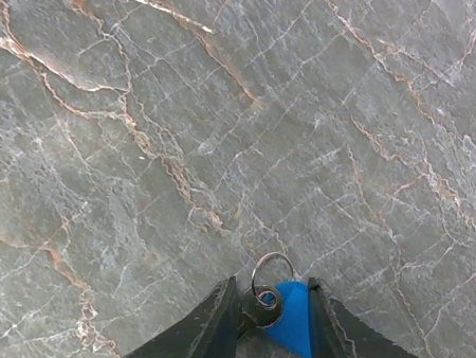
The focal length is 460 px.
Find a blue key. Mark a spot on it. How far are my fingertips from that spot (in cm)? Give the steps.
Where the fingertips would meet: at (272, 288), depth ~ 15.0 cm
Blue key: at (290, 330), depth ~ 15.6 cm
Forward = object depth - fingertip depth = 15.6 - 15.0 = 0.6 cm
Right of the fingertips ~ 0.6 cm
Down from the fingertips ~ 1.5 cm
Distance = sqrt(forward**2 + right**2 + down**2) = sqrt(0.6**2 + 0.6**2 + 1.5**2) = 1.7 cm
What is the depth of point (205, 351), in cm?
8.7
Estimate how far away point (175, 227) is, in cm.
15.2
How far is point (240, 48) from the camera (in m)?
0.16
